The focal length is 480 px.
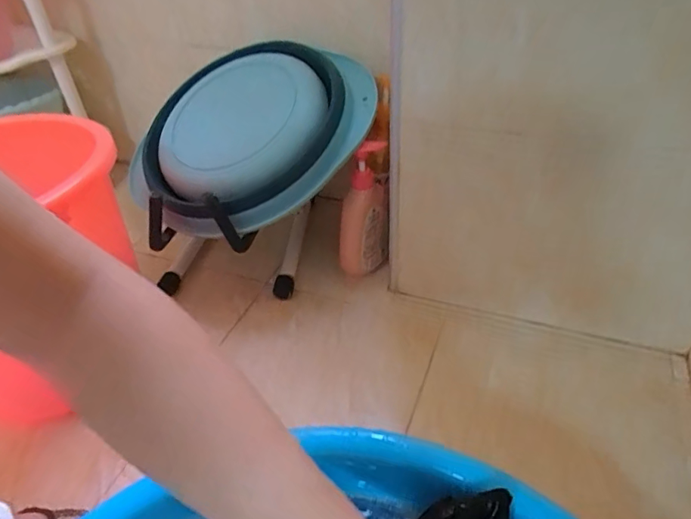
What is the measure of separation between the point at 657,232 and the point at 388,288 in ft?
1.24

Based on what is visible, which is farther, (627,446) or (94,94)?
(94,94)

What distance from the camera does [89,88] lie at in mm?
1064

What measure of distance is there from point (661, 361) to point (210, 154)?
0.70m

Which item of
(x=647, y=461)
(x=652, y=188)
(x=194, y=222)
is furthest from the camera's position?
(x=194, y=222)

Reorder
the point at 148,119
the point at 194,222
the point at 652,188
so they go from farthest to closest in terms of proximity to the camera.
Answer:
the point at 148,119
the point at 194,222
the point at 652,188

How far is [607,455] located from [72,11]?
118.4 cm

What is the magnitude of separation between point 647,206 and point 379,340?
0.39 meters

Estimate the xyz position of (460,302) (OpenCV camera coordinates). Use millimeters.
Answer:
(177, 66, 738)

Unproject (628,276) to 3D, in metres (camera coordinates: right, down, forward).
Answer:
(0.394, 0.024, 0.668)

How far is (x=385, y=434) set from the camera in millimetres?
392

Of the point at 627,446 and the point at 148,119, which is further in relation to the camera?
the point at 148,119

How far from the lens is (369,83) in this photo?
700 millimetres

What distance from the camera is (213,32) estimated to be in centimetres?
88.2

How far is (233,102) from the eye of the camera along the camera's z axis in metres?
0.77

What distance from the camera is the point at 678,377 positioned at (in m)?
0.62

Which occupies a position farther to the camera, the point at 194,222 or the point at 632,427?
the point at 194,222

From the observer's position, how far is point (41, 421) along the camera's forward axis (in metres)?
0.59

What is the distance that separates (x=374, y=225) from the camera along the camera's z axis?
2.473ft

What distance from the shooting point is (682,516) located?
1.594 feet

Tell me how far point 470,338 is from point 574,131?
12.86 inches

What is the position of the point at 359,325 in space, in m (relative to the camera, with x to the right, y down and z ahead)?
(0.021, 0.099, 0.716)

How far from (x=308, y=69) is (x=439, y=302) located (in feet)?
1.35
